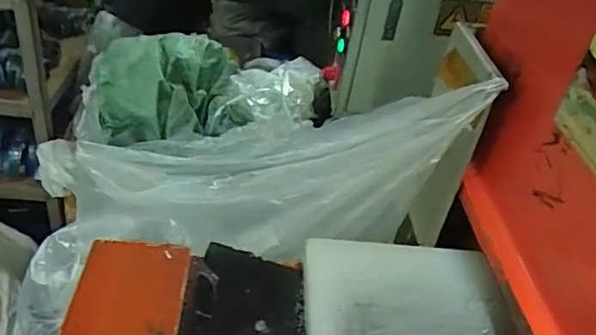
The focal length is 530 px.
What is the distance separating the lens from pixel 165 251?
1.983 feet

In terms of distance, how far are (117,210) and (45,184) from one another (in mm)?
377

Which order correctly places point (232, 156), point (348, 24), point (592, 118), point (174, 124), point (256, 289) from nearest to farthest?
point (592, 118), point (256, 289), point (232, 156), point (348, 24), point (174, 124)

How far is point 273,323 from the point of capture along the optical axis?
56.6cm

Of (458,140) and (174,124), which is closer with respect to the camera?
(458,140)

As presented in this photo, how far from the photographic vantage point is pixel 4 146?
1.40 meters

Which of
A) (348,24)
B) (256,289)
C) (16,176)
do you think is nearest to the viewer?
(256,289)

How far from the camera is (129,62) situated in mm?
1151

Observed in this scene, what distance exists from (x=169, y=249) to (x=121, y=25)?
90.7cm

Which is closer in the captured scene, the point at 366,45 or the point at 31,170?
the point at 366,45

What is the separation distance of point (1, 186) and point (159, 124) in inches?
19.96

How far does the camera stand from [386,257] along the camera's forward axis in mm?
621

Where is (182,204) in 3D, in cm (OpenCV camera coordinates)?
(-15.5, 4.9, 71.3)

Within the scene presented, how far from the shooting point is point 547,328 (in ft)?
1.57

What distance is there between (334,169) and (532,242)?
0.773ft

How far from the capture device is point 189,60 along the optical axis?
4.080 ft

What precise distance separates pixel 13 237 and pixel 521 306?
1356mm

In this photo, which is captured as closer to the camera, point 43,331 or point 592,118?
point 592,118

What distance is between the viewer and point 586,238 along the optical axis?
46.7 cm

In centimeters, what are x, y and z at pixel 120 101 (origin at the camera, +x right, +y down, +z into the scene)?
(-39.2, -14.5, 117.2)

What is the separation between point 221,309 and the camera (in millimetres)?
553

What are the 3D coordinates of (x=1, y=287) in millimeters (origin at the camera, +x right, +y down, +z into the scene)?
(-716, 289, 1278)

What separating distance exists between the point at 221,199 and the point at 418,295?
271 mm
